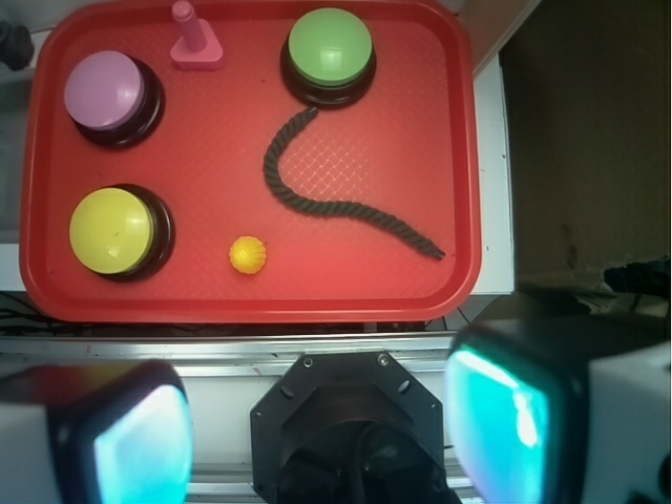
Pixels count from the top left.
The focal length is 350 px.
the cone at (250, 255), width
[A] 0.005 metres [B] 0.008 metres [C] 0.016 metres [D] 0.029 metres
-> D
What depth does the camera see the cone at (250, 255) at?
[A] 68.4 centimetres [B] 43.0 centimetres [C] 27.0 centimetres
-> C
